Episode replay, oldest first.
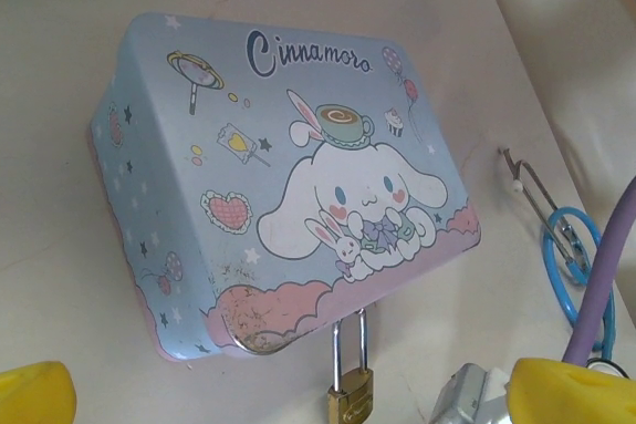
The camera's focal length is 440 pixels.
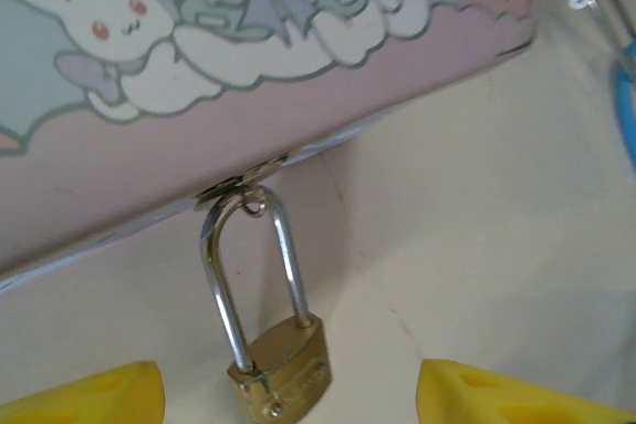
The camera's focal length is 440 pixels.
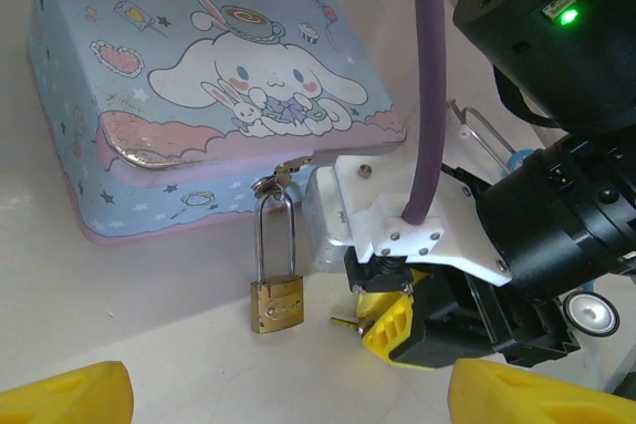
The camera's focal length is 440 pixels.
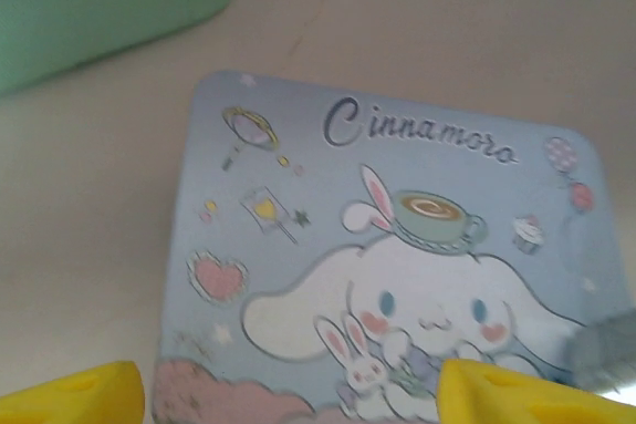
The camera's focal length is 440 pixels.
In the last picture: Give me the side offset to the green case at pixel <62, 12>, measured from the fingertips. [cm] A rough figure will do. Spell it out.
Left ten centimetres

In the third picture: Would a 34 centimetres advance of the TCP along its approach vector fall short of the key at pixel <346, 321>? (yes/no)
No

